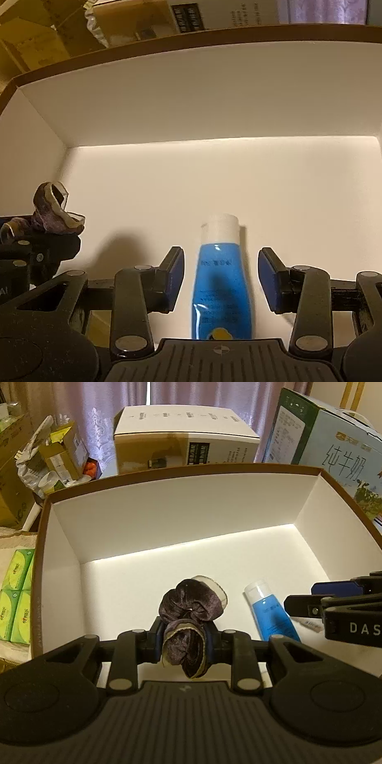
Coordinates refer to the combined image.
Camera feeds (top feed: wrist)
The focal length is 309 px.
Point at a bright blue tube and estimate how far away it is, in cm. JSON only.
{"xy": [220, 291], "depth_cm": 19.8}
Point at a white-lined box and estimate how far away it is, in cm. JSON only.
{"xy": [221, 110], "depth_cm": 25.8}
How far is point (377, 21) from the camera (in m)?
0.188
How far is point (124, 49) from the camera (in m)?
0.214
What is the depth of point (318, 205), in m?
0.238
